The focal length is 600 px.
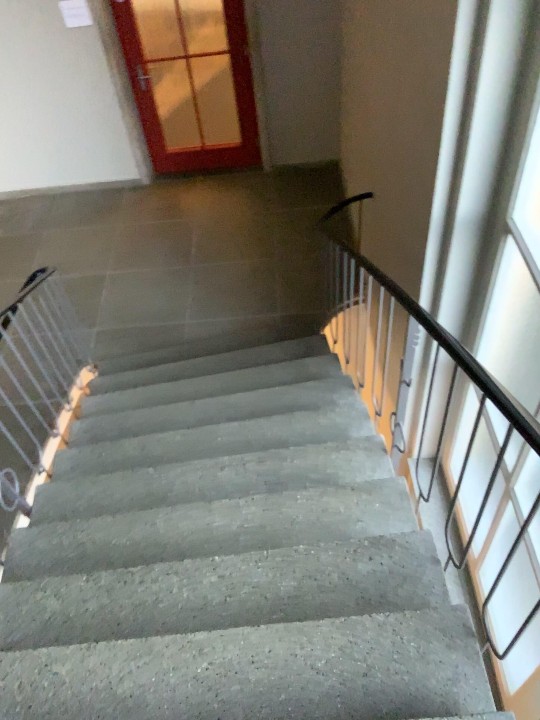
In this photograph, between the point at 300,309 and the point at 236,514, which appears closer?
the point at 236,514

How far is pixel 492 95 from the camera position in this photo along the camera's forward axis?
205 cm

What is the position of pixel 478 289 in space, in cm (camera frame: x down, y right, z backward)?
(-27, 89, -256)

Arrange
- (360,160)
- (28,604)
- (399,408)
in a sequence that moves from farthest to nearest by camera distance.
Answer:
(360,160)
(399,408)
(28,604)

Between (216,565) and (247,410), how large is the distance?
49.5 inches

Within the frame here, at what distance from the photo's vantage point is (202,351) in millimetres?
4230

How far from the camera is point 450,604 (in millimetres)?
1870

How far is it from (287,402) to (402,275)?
92 centimetres

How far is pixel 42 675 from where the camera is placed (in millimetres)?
1771

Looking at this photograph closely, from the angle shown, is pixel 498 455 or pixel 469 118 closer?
pixel 498 455

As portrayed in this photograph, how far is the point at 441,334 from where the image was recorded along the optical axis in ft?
7.17

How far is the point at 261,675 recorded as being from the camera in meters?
1.71

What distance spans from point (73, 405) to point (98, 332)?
136 cm

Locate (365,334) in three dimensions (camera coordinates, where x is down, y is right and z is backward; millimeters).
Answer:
(-93, 507, -3152)

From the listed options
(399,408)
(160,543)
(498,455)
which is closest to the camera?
(498,455)

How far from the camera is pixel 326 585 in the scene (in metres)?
2.02

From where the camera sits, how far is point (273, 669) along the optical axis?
1.72 metres

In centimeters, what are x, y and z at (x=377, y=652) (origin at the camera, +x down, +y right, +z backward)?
(85, 31, -171)

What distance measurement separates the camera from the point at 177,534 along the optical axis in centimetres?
235

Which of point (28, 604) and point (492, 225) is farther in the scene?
point (492, 225)

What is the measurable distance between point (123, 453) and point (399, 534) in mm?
1463

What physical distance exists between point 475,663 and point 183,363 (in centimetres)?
278

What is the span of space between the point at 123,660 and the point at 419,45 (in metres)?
2.51
